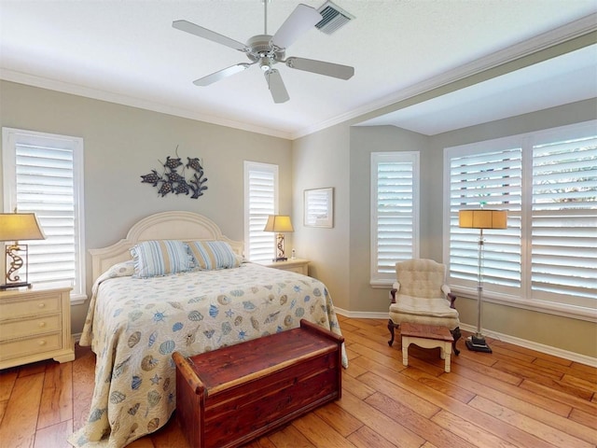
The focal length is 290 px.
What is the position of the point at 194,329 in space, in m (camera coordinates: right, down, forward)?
(-0.73, 0.75, 2.06)

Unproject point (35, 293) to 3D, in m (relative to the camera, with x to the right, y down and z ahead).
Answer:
(-2.37, 0.63, 2.64)

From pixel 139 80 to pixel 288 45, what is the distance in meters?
2.16

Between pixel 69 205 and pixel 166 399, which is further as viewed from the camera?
pixel 69 205

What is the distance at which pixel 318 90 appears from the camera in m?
3.29

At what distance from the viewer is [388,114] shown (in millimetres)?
3527

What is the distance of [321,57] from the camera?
2.63m

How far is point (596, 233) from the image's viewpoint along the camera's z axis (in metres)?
2.75

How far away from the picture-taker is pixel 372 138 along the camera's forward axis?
403cm

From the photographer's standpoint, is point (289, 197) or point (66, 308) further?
point (289, 197)

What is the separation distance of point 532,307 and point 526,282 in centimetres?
27

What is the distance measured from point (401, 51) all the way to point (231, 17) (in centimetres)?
143

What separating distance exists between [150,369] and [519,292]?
364 cm

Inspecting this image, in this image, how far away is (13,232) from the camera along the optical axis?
2559mm

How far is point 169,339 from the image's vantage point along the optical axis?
6.39 ft

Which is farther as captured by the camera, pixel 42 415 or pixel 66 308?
pixel 66 308

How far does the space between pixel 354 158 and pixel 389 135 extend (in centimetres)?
55

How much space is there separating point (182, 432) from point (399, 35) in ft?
10.7

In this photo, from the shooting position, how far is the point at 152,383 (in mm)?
1870

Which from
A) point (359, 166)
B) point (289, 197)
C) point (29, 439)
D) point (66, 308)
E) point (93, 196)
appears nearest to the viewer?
point (29, 439)

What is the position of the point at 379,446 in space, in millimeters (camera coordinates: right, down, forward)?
(497, 1370, 1798)

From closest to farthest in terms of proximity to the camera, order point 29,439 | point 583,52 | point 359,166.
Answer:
point 29,439, point 583,52, point 359,166

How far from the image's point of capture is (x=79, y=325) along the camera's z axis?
10.6ft
